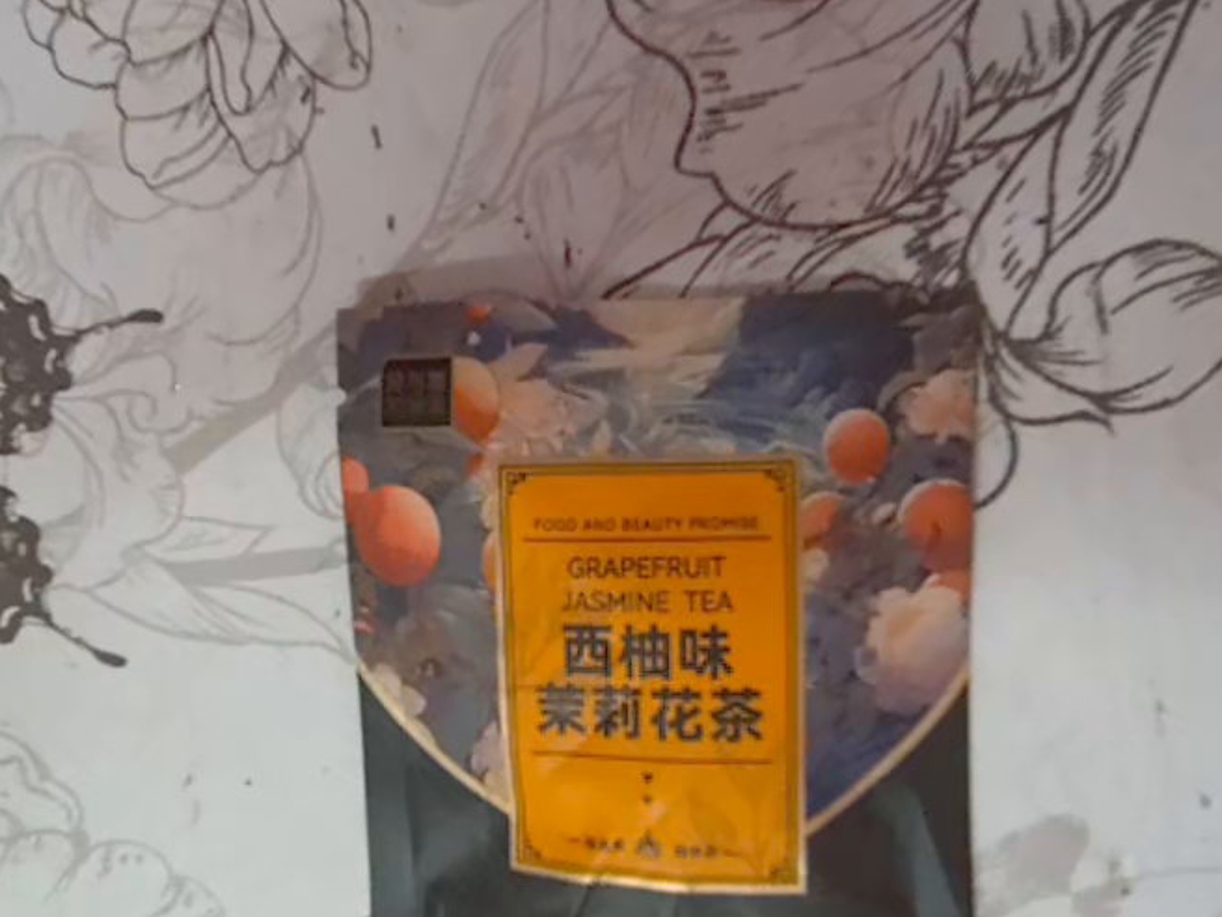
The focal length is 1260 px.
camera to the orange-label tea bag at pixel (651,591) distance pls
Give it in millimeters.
156 mm.
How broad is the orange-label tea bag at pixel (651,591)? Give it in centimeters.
3.7 cm.
